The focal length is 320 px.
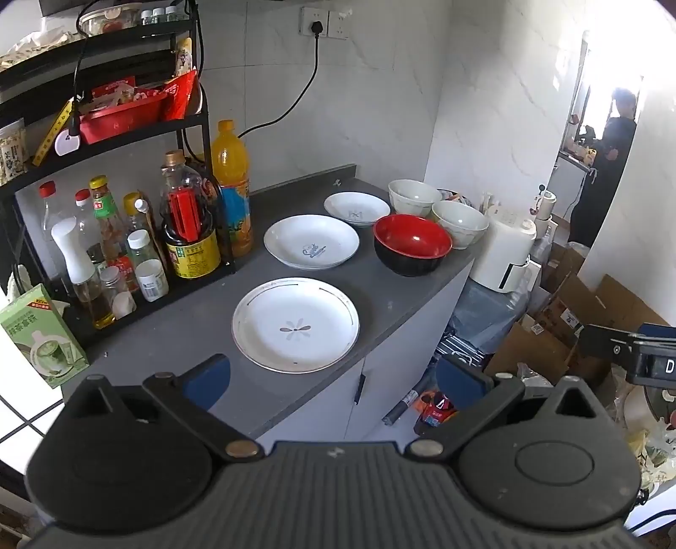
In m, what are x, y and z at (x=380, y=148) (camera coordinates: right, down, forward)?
(0.181, -0.502, 1.109)

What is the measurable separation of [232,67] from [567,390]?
0.780m

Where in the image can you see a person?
(604, 168)

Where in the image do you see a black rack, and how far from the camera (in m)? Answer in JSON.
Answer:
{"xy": [126, 139], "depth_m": 0.363}

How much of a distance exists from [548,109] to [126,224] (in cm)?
140.9

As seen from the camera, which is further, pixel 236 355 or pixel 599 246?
pixel 599 246

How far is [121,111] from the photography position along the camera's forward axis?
0.343m

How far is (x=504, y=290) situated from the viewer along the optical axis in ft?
3.306

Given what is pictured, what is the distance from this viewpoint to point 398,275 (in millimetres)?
660

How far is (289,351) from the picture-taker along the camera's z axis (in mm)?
484

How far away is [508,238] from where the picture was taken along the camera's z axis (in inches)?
35.74

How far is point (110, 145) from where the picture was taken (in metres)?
0.349

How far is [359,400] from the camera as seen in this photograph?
2.296 ft

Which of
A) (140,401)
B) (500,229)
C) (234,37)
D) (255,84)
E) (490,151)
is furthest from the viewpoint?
(490,151)

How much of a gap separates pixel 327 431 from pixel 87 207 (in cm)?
68.1

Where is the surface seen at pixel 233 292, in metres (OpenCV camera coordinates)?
(-0.190, 0.023, 0.583)

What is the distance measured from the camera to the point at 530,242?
0.901 metres

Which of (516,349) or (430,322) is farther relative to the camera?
(516,349)

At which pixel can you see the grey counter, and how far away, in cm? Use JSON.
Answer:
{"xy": [211, 338], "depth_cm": 49.6}

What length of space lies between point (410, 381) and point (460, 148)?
1.038m

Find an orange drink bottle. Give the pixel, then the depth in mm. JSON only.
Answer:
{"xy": [230, 186], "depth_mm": 560}

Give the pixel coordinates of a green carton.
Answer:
[38,333]
